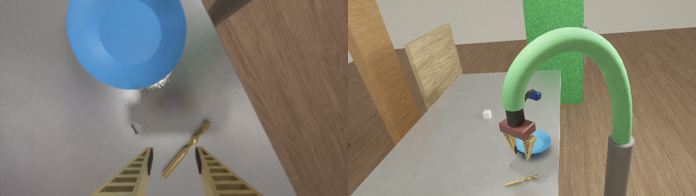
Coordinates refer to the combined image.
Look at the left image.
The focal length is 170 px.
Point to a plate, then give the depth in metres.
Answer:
(127, 39), 0.220 metres

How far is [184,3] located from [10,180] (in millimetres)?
372

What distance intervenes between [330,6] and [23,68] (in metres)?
1.39

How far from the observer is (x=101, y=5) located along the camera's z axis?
20.8 centimetres

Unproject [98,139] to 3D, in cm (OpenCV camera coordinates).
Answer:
(-11.4, 6.2, 25.5)

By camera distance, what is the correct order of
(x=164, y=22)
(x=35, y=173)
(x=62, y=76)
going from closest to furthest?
(x=164, y=22) → (x=62, y=76) → (x=35, y=173)

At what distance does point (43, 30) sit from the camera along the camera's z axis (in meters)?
0.22

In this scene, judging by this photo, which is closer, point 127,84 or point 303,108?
point 127,84

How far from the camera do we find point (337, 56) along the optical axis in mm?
1020

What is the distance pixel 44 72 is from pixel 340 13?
55.59 inches

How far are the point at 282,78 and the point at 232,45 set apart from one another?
0.37 m

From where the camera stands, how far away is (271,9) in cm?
95.4

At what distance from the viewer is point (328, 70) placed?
3.402ft

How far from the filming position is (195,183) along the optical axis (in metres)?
0.28

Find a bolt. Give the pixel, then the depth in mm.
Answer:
(134, 130), 249 mm

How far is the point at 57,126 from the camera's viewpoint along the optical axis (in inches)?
9.80

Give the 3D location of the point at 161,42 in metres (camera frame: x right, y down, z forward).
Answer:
(-0.016, -0.072, 0.220)

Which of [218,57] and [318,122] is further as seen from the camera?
[318,122]

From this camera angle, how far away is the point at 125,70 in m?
0.22
